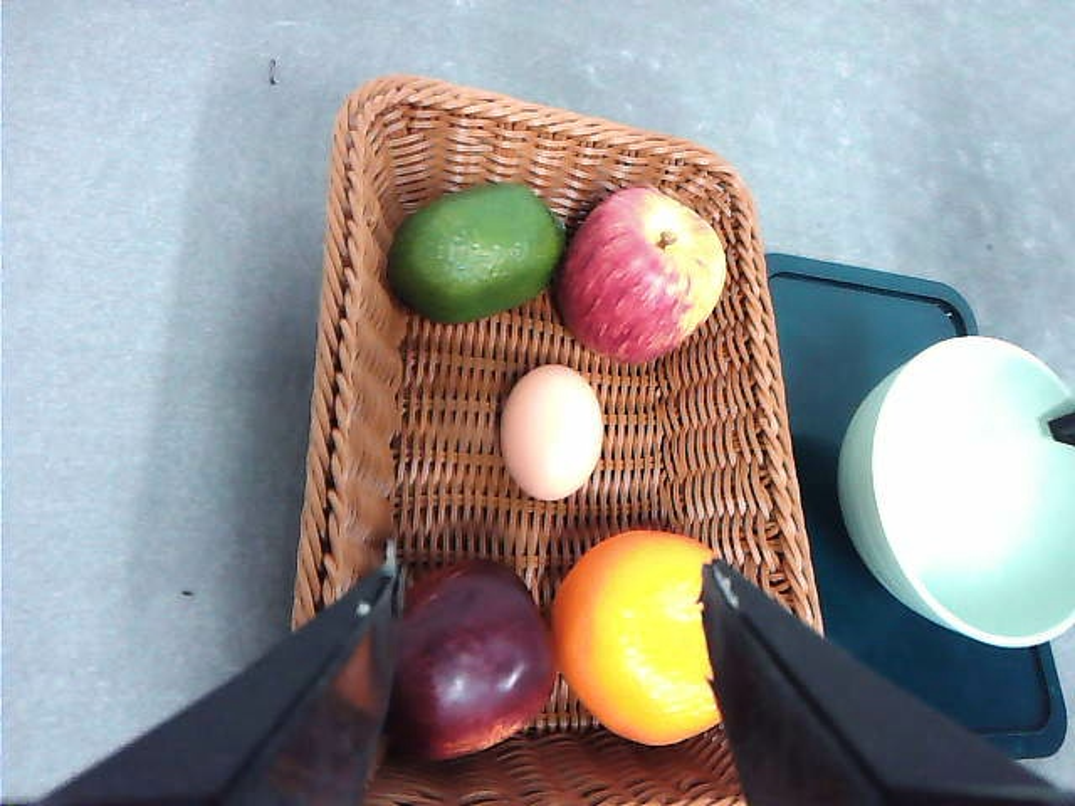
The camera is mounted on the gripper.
Q1. narrower than 4.2 inches, the green fruit @ 476,252? Answer yes or no.
A1. yes

Q2. Looking at the egg @ 550,420, how wide is it (inches)?
A2. 1.7 inches

Q3. Between the green fruit @ 476,252 and the dark red apple @ 476,670, which is nearer the lens?
A3. the dark red apple

Q4. What's the physical length of the green fruit @ 476,252 (inches)?
A4. 3.1 inches

